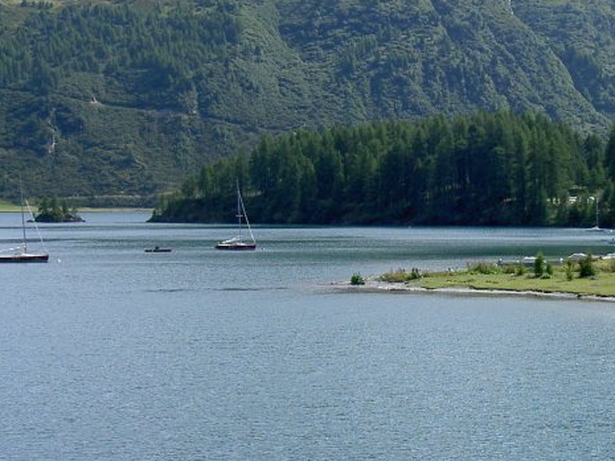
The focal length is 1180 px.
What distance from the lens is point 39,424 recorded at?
55795mm

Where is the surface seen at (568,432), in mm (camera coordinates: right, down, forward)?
(10945, 8531, 48955)

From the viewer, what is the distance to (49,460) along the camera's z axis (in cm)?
4800

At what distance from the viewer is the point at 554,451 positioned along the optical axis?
45509 mm

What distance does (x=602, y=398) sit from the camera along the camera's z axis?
56213 millimetres

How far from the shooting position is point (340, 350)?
250 feet

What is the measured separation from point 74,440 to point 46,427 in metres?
3.79

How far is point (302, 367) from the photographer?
228 ft

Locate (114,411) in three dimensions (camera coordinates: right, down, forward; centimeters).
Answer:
(-925, 877, 5850)

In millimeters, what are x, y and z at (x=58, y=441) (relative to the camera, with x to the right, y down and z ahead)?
(-10473, 8997, 51625)

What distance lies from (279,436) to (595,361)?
967 inches

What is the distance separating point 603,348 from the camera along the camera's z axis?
238 feet

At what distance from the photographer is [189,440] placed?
5070 cm

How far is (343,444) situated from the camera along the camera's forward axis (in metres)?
48.3
